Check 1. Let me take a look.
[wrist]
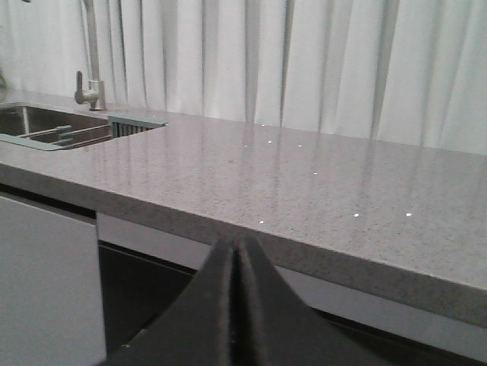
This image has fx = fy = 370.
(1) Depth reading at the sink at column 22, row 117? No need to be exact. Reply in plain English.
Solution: About 125 cm.
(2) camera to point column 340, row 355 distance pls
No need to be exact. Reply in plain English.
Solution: That's 6 cm.
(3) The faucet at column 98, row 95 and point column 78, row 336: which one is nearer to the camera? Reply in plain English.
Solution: Point column 78, row 336 is nearer.
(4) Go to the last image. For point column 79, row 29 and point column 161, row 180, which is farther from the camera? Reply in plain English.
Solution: Point column 79, row 29 sits farther back.
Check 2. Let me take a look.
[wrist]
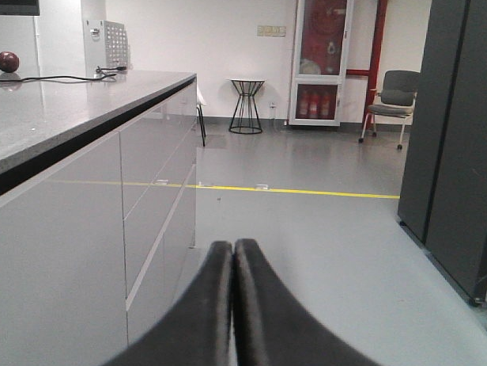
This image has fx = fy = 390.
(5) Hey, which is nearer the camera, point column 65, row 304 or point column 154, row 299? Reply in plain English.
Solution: Point column 65, row 304, I think.
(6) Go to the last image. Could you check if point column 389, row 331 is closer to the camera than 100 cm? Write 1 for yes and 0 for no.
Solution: 0
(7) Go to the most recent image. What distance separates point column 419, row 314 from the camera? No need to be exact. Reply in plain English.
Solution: Point column 419, row 314 sits about 164 cm away.
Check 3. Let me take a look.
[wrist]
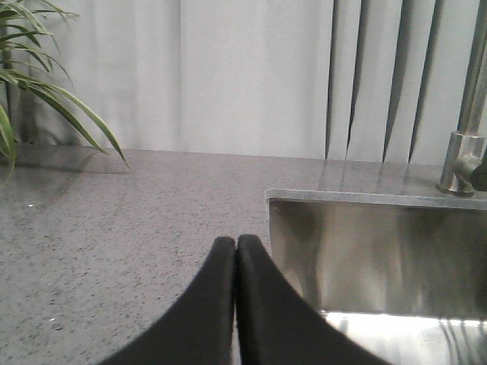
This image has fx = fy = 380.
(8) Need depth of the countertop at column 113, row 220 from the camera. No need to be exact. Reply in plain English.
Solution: Around 43 cm.
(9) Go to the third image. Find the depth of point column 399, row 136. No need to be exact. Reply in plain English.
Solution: Roughly 69 cm from the viewpoint.
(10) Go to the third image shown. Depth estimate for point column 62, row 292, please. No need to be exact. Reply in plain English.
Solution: Maybe 30 cm.
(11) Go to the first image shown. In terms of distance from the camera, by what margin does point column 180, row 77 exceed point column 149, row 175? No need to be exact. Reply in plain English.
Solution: 55 cm farther.
